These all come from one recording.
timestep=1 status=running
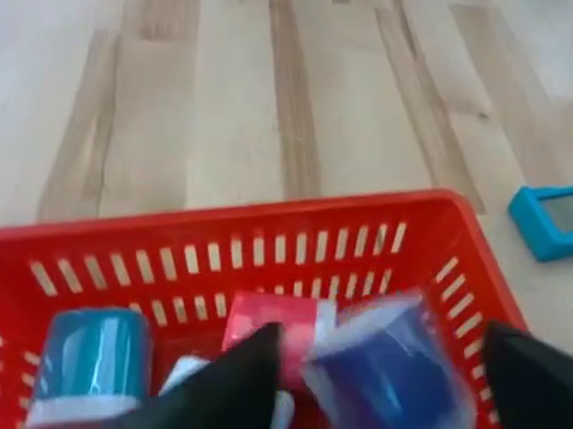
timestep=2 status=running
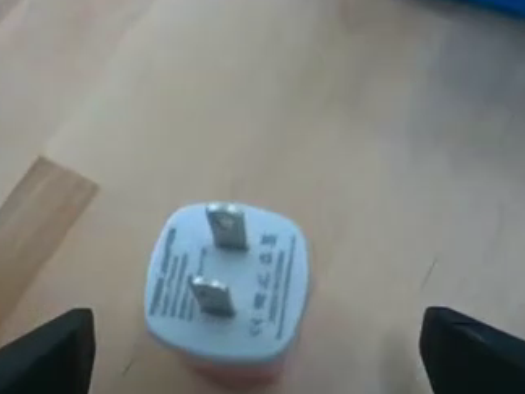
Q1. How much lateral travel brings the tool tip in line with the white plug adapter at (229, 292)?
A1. left: 0.7 cm

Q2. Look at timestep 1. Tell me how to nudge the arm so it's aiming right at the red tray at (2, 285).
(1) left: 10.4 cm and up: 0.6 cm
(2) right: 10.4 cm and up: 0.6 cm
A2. 1

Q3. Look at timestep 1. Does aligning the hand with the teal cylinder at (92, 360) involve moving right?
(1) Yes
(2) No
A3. 2

